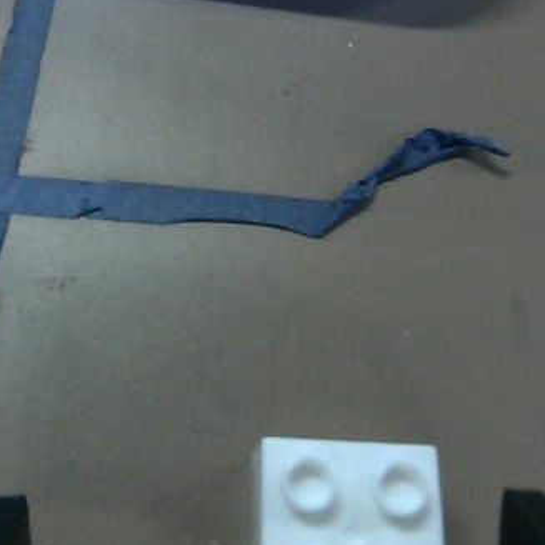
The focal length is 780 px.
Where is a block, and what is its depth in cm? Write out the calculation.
Position in the image: (350, 525)
Opposite edges: (255, 535), (442, 535)
Span in the image = 442 − 255 = 187 px
Actual span ≈ 3.3 cm
Depth = focal length × actual span ÷ span in the image = 780 × 3.3 ÷ 187 = 13.8 cm
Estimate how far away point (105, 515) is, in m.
0.154
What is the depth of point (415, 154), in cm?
19.0
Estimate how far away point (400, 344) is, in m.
0.170
